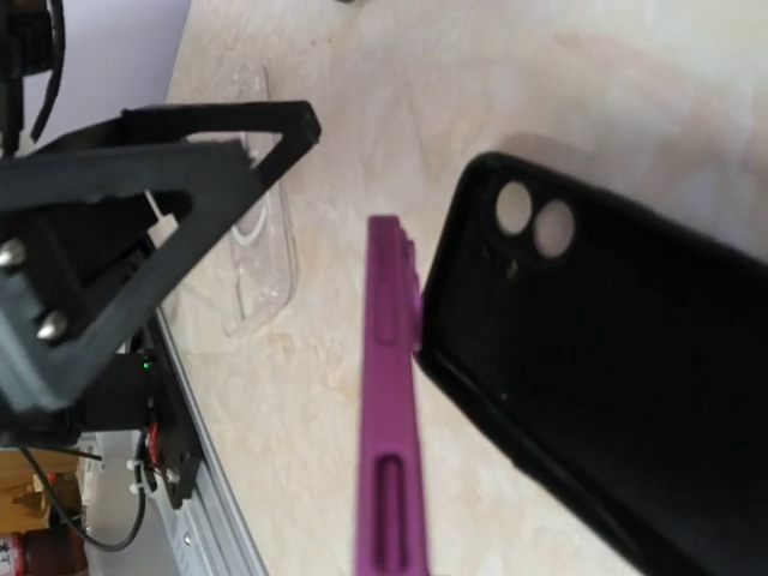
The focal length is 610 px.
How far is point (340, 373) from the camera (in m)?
0.263
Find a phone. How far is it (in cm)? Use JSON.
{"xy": [390, 408], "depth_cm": 7.8}
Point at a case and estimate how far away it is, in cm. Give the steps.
Location: (600, 384)
Edges: (592, 187), (592, 529)
Apparent size = 529 − 187 = 342 px
Real size ≈ 8.9 cm
Depth = focal length × real size / apparent size = 610 × 8.9 / 342 = 15.9 cm
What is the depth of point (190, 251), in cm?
14.4
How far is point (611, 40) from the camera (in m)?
0.156
